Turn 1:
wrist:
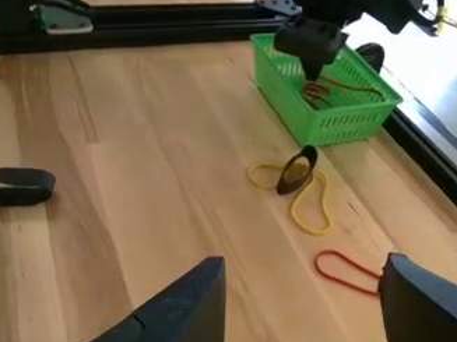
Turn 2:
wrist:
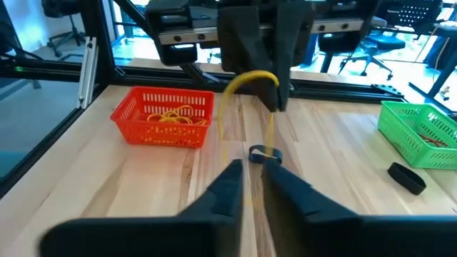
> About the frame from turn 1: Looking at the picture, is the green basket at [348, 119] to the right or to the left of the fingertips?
right
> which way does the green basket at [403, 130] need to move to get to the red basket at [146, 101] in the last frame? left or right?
left
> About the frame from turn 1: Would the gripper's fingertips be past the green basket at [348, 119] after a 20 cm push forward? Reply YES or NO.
NO
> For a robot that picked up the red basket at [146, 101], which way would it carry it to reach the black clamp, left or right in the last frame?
right
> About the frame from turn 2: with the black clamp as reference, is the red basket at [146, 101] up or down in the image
up
